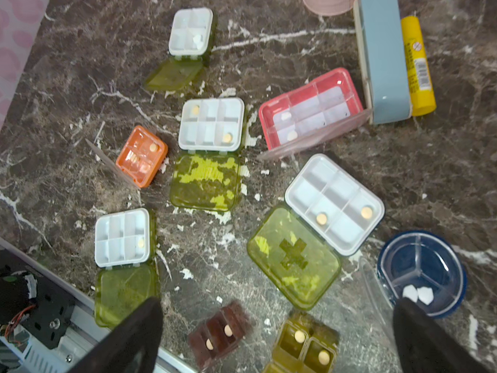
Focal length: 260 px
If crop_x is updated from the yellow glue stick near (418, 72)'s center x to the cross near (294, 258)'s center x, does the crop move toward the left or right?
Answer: left
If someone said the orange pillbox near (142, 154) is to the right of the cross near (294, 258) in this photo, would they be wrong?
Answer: yes
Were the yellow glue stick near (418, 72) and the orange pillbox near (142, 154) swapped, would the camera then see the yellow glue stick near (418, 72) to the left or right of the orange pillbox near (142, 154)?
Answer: left
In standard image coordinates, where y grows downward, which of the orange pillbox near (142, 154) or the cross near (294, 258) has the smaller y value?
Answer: the orange pillbox
